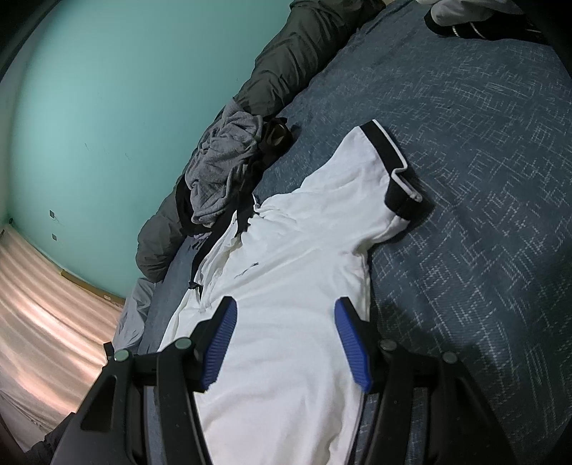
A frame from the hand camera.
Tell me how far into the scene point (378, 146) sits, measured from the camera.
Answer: 6.8 in
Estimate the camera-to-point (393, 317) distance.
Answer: 4.7 in
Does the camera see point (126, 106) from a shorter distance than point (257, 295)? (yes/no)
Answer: no
